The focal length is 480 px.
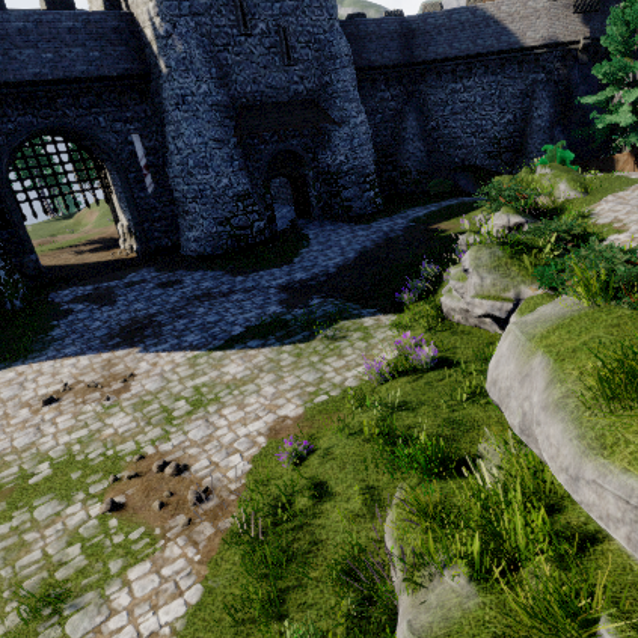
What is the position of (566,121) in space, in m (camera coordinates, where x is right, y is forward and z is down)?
(14.96, 27.63, -11.90)

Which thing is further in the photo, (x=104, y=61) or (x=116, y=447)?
(x=104, y=61)

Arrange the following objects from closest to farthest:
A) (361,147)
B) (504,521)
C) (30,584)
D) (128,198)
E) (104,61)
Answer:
(504,521), (30,584), (104,61), (128,198), (361,147)

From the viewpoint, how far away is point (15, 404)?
41.4ft

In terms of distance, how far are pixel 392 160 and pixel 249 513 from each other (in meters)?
29.3

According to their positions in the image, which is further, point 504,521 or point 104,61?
point 104,61

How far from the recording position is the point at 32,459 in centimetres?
1039

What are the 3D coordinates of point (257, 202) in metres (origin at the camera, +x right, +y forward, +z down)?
(-3.09, 25.78, -6.08)

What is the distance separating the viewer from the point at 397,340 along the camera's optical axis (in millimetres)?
11512

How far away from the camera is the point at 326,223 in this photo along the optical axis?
27.4m

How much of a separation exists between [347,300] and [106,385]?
7.47m

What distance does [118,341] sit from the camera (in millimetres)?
15449

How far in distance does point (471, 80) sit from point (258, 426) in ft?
93.1

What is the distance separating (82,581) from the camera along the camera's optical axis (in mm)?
7349

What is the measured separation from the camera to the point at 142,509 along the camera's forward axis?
27.9 ft

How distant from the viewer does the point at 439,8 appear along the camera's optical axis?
32041mm

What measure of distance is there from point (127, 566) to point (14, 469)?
4.21 meters

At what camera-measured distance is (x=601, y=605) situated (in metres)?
3.68

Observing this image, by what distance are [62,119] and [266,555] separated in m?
23.3

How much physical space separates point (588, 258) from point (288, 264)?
49.1ft

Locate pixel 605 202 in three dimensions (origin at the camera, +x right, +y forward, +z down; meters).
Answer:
(9.03, 14.27, -3.65)

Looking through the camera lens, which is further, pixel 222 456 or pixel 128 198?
pixel 128 198

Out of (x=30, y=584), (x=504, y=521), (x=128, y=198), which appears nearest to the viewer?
(x=504, y=521)
